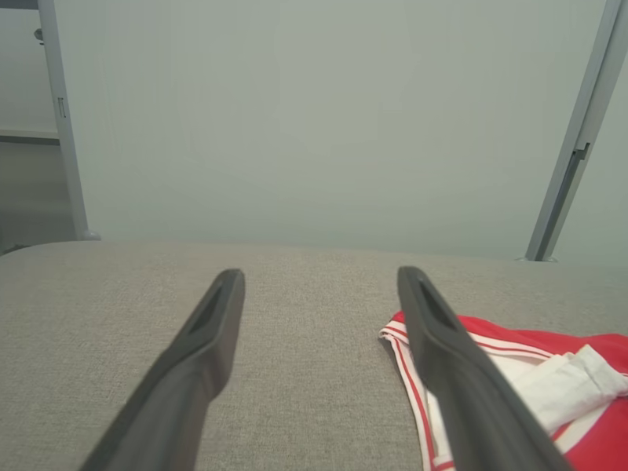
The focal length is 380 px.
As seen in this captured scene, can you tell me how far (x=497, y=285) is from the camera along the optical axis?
0.437 meters

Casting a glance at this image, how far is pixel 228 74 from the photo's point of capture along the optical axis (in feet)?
2.317

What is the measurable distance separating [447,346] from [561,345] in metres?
0.311

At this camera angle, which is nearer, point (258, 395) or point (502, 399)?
point (502, 399)

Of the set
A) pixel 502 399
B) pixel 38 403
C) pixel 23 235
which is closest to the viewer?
pixel 502 399

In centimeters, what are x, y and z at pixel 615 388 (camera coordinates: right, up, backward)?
(20.1, -10.3, -24.1)

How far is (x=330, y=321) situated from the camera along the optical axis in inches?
13.63

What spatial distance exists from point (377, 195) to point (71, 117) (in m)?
0.603

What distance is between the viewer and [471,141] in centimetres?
76.1

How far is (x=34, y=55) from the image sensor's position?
7.726ft

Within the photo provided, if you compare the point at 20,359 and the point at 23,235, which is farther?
the point at 23,235

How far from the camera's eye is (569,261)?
0.874 metres

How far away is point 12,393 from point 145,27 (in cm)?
63.0

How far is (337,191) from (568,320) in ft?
1.652

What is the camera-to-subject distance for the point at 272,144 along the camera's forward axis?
2.479ft

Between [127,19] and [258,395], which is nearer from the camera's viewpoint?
[258,395]

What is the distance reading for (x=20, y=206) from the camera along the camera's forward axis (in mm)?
1678

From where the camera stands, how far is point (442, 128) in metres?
0.751

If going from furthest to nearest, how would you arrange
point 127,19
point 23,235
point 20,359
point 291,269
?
point 23,235 > point 127,19 > point 291,269 > point 20,359

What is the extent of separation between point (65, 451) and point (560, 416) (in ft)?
1.001

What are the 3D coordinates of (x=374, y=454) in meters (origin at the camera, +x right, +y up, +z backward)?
(0.037, -0.135, -0.230)

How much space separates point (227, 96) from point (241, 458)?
64.1 cm

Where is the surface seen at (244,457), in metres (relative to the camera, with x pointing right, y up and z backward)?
(-0.041, -0.132, -0.223)
